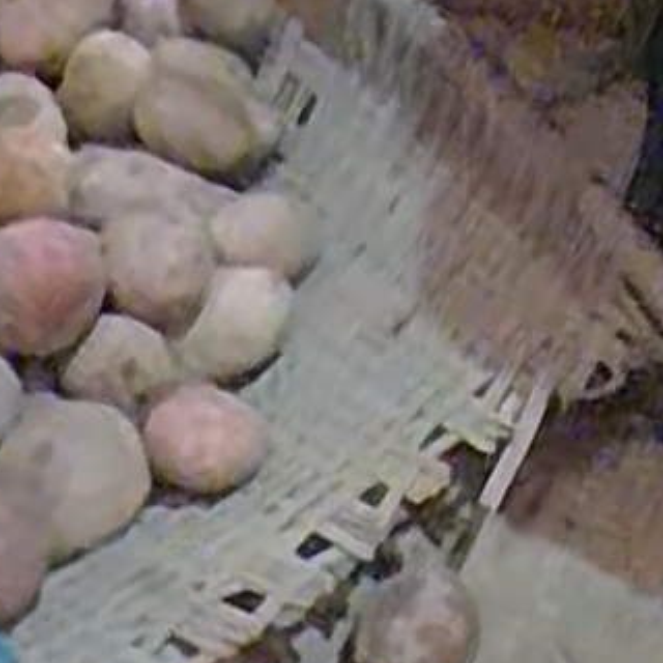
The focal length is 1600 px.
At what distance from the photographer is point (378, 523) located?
0.566 m

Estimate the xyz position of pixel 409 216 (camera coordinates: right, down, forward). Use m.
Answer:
(0.033, -0.049, 0.681)

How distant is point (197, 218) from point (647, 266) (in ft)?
0.608

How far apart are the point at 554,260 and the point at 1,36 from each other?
30.6 centimetres

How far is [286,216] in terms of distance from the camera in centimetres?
70.1

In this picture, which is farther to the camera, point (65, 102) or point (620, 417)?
point (65, 102)

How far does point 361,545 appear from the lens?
560mm

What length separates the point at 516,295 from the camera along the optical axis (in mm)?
628

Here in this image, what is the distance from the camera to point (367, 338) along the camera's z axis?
66.4 cm

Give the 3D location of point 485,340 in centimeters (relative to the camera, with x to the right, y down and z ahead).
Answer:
(6.0, 0.4, 62.3)

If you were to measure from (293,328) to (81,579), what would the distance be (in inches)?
6.49

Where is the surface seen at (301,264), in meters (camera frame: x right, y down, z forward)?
(-0.013, -0.029, 0.692)

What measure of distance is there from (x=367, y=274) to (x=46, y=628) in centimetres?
21.2

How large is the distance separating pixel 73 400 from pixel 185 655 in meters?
0.120

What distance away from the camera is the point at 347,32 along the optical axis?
75.0cm

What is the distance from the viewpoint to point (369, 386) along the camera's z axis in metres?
0.657

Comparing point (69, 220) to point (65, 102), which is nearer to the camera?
point (69, 220)

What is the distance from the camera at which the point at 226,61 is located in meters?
0.743

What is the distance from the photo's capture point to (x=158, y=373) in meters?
0.618

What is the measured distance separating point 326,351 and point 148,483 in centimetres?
11.8
